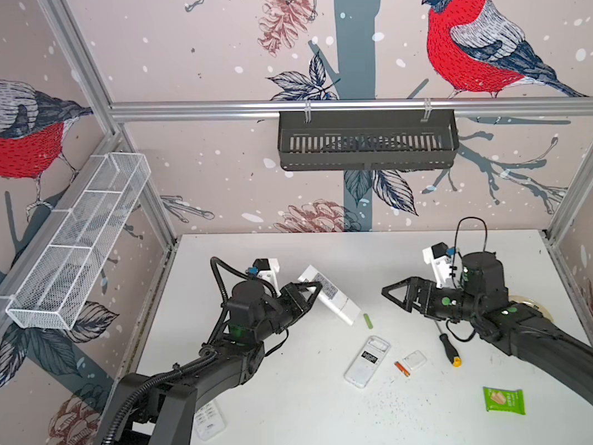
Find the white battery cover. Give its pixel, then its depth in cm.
(415, 359), 96.0 cm
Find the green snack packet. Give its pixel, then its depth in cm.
(496, 400), 88.9 cm
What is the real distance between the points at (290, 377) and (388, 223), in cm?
55.6
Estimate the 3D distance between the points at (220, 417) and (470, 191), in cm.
88.1
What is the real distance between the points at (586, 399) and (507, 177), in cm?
75.6
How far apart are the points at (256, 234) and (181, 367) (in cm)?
77.1
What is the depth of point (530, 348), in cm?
58.9
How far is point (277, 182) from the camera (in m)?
1.13
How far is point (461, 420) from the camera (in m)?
0.87
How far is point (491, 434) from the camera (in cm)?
87.5
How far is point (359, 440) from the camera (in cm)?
85.6
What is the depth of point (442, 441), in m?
0.85
